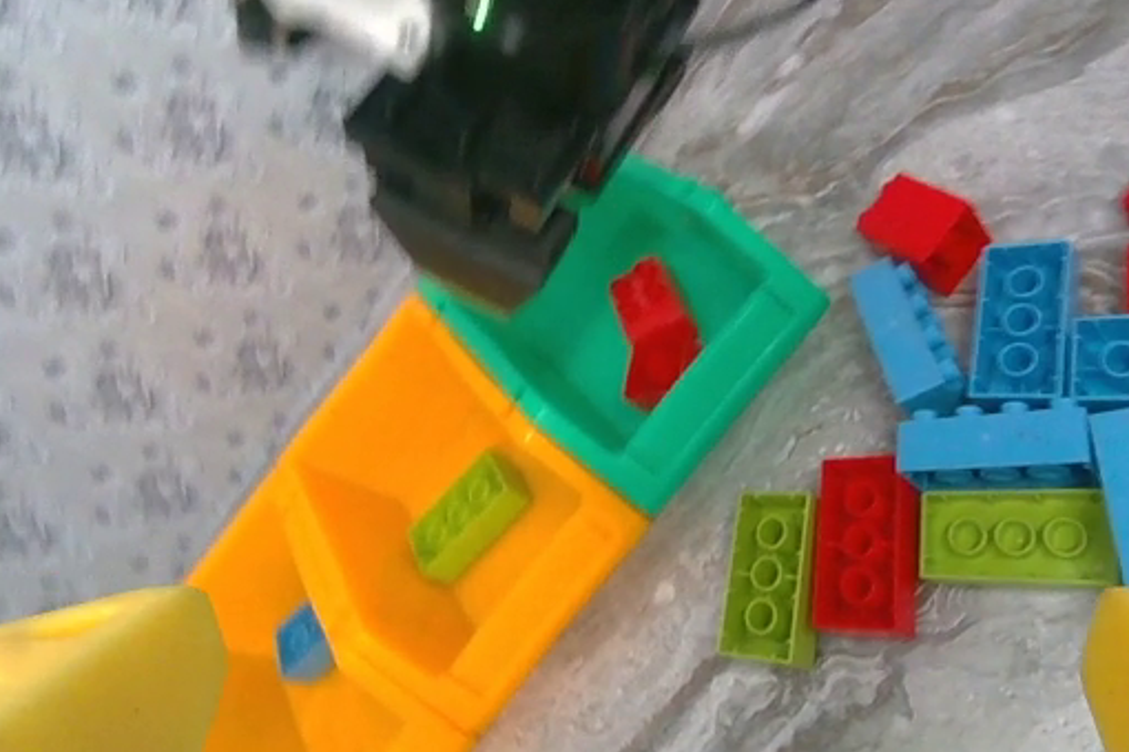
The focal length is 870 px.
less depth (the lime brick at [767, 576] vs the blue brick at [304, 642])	the lime brick
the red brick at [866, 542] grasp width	3.7 centimetres
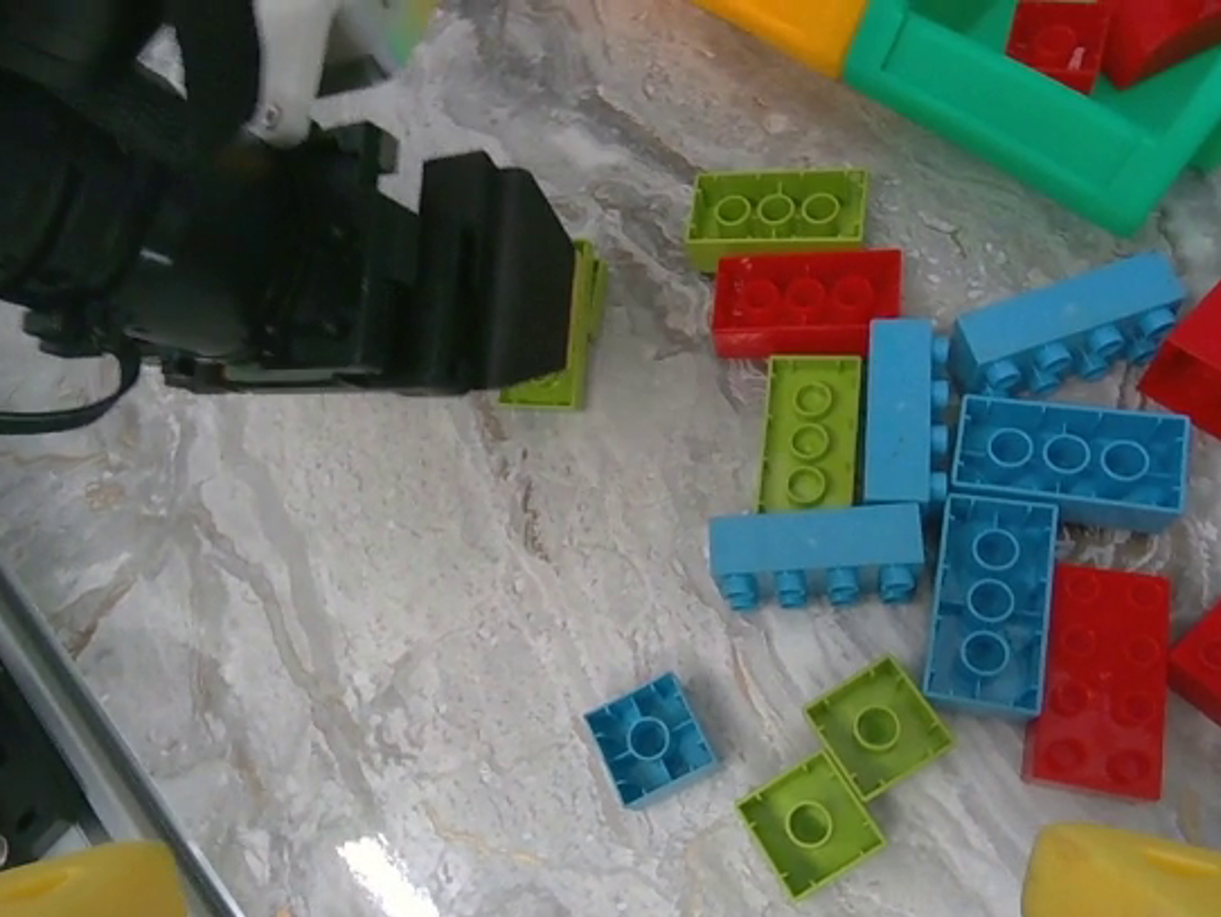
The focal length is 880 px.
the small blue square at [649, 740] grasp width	3.2 centimetres
